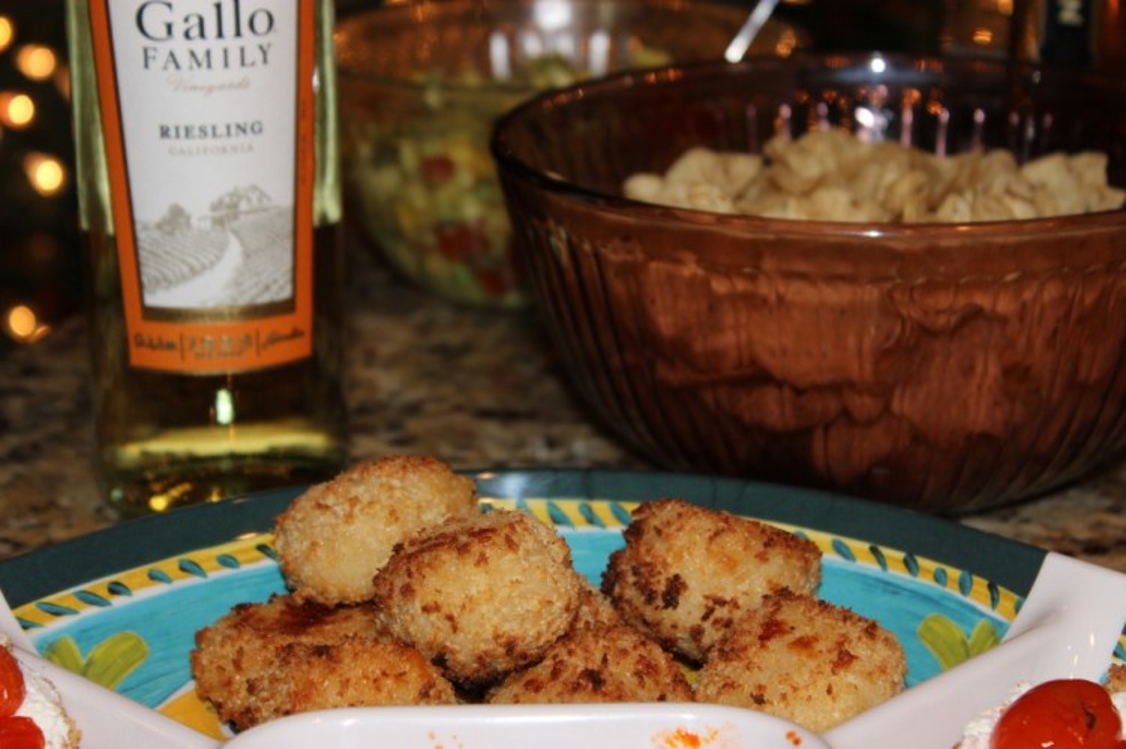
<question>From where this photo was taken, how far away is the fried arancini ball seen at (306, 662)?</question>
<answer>54.4 cm</answer>
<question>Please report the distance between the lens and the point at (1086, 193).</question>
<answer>71.4 cm</answer>
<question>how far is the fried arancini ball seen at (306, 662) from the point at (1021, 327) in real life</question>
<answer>20.5 cm</answer>
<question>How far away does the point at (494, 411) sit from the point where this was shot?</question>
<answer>79.0 cm</answer>
